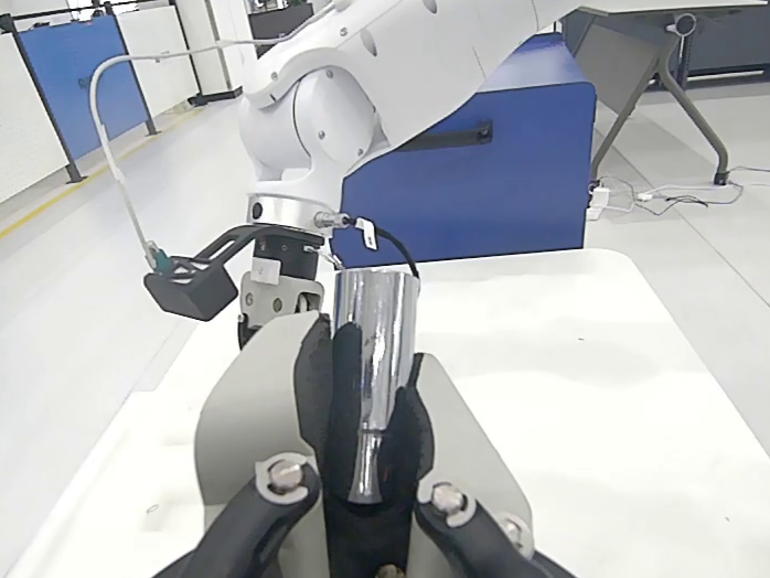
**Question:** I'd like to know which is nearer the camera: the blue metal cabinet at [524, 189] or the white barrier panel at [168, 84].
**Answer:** the blue metal cabinet

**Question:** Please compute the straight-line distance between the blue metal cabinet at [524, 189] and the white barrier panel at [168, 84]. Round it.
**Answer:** 589 centimeters

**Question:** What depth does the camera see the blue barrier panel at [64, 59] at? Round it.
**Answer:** 402 centimeters

